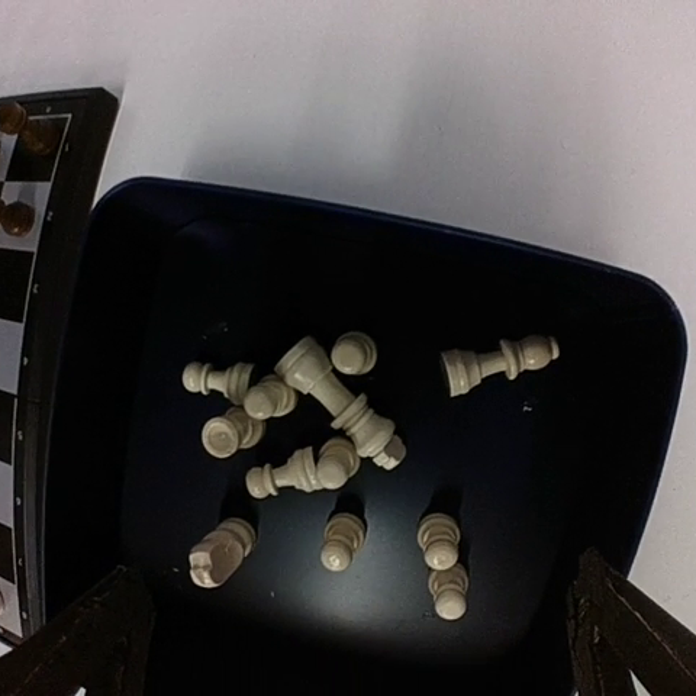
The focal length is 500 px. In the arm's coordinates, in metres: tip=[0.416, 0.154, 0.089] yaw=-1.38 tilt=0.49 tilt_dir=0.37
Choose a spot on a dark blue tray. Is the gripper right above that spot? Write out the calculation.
Dark blue tray: pixel (573, 435)
Spot straight below the gripper: (379, 492)
Error right in the picture: about 0.074 m
Error up in the picture: about 0.020 m
Picture right, in the arm's axes = (cos(yaw), sin(yaw)) = (cos(-1.38), sin(-1.38)) = (0.190, -0.982)
Picture up, in the arm's axes = (-sin(yaw), cos(yaw)) = (0.982, 0.190)
Move = error right * picture right + error up * picture up = 0.074 * (0.190, -0.982) + 0.020 * (0.982, 0.190) = (0.034, -0.069) m
New position = tip + move = (0.416, 0.154) + (0.034, -0.069) = (0.450, 0.085) m
Length of the move = sqrt(0.034^2 + (-0.069)^2) = 0.077 m
Lined up (within 0.02 m)? 0.077 >= 0.02, so no
